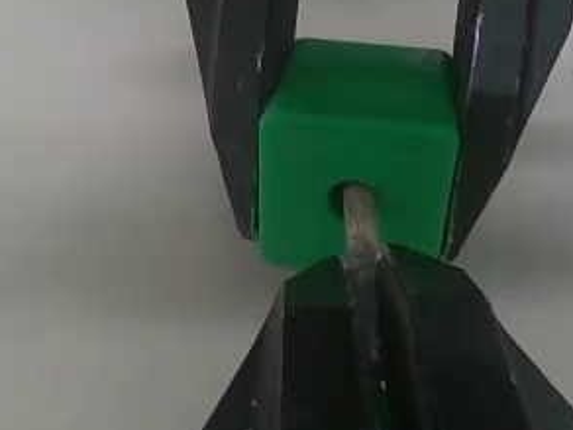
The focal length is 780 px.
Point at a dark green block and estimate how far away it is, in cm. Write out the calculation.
Pixel: (364, 114)
Opposite edges: (260, 153), (456, 153)
Apparent size = 456 − 260 = 196 px
Physical size ≈ 2.8 cm
Distance = focal length × physical size ÷ apparent size = 780 × 2.8 ÷ 196 = 11.1 cm
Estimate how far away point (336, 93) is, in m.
0.114
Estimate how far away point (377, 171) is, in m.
0.112
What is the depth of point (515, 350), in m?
0.072
